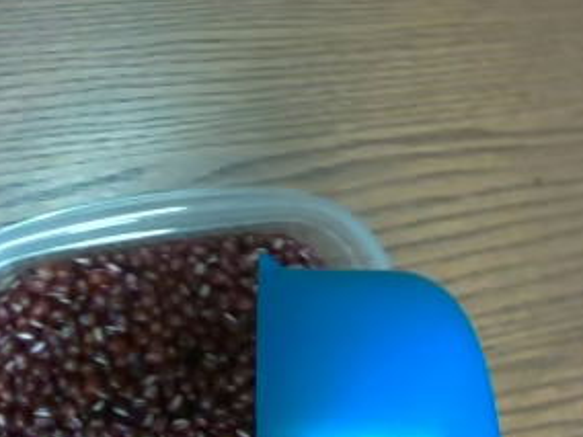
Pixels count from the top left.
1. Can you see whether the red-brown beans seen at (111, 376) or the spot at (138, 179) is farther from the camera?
spot at (138, 179)
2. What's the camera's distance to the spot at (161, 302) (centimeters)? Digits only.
23.7
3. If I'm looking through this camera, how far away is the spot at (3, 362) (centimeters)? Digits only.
22.7
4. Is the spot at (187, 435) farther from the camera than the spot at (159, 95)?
No.
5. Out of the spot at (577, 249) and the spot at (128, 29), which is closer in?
spot at (128, 29)
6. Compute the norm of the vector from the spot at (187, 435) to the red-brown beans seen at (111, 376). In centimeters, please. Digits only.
3.5
